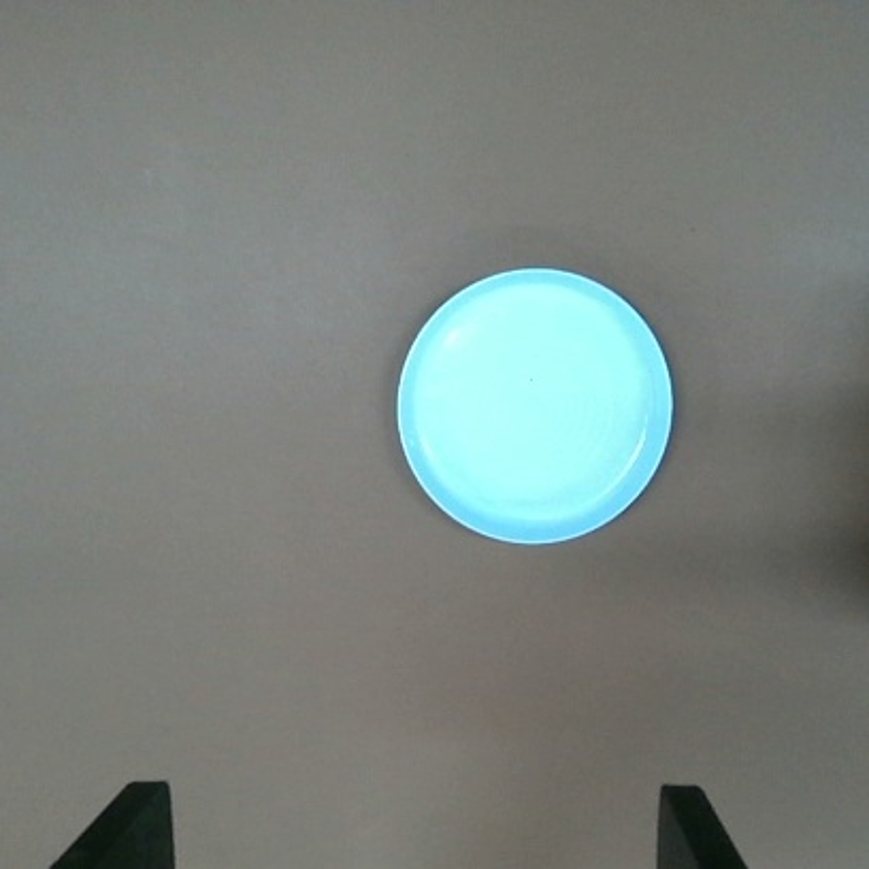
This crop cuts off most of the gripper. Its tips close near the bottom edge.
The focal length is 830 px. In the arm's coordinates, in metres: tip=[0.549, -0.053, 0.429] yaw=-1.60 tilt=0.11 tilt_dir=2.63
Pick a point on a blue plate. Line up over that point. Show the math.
Blue plate: pixel (533, 388)
Spot straight below the gripper: (483, 497)
Offset right in the picture ≈ 0.036 m
Offset up in the picture ≈ 0.076 m
Picture right, in the arm's axes = (cos(yaw), sin(yaw)) = (cos(-1.60), sin(-1.60)) = (-0.029, -1.000)
Picture up, in the arm's axes = (-sin(yaw), cos(yaw)) = (1.000, -0.029)
Move = offset right × picture right + offset up × picture up = 0.036 × (-0.029, -1.000) + 0.076 × (1.000, -0.029) = (0.075, -0.038) m
Target = tip + move = (0.549, -0.053) + (0.075, -0.038) = (0.624, -0.091) m
Distance to move = √(0.075² + (-0.038)²) = 0.084 m
Lined up to begin with (within 0.02 m)? 0.084 ≥ 0.02, so no
